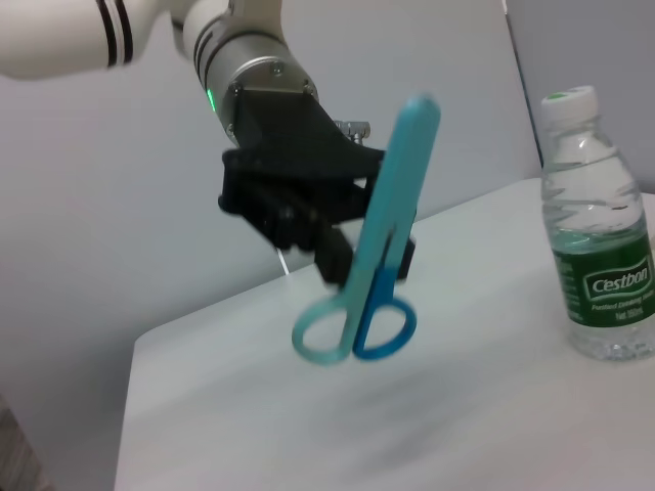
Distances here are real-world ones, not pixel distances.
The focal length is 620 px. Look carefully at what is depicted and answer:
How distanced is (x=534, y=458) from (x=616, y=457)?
0.141ft

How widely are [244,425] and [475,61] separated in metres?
0.590

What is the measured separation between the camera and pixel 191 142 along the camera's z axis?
794 millimetres

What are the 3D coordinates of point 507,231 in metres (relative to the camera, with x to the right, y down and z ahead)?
(0.201, -0.018, 0.724)

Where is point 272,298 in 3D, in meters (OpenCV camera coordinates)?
(-0.076, 0.063, 0.768)

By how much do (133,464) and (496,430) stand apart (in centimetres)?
28.8

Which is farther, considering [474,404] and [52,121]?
[52,121]

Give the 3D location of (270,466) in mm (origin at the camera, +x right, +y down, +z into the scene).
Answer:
(-44, 152, 431)

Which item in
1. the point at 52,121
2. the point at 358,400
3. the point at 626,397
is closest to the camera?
the point at 626,397

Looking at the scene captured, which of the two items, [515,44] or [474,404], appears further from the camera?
[515,44]

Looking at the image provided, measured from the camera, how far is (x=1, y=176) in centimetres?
75.3

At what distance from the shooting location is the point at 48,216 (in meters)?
0.775

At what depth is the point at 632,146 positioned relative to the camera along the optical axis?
71.1 cm

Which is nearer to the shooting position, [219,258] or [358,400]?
[358,400]

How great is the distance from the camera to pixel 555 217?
399 mm

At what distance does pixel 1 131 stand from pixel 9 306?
217 mm

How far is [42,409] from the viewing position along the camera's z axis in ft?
2.717

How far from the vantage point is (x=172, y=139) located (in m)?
0.788

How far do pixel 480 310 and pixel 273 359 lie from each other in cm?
20.0

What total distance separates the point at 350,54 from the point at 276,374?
0.449 metres

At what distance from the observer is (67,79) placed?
2.445ft

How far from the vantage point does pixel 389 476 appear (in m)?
0.381

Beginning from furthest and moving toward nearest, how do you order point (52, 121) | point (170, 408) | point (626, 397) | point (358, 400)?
point (52, 121), point (170, 408), point (358, 400), point (626, 397)
